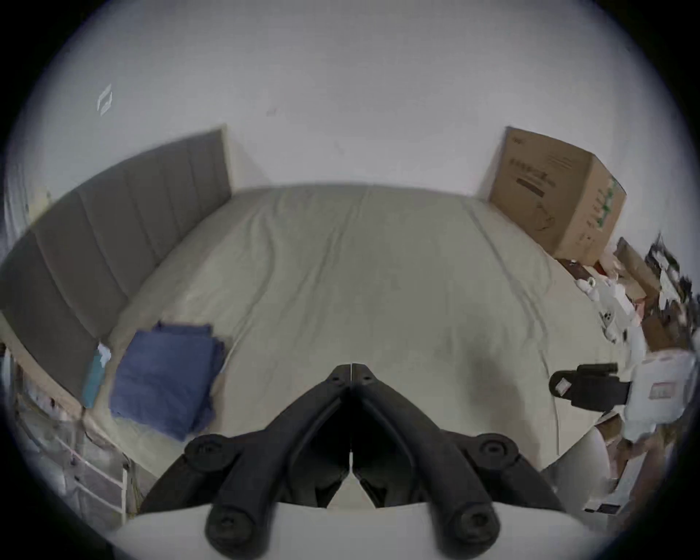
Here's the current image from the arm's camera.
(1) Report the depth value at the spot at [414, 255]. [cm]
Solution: 50.6 cm
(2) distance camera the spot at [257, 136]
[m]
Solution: 0.800 m
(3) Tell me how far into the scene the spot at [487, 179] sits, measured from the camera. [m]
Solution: 0.945 m
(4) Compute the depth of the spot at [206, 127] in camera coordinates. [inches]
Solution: 28.0 in
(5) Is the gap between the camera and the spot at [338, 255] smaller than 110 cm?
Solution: yes
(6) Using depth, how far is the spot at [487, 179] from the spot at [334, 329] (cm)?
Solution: 122.4 cm
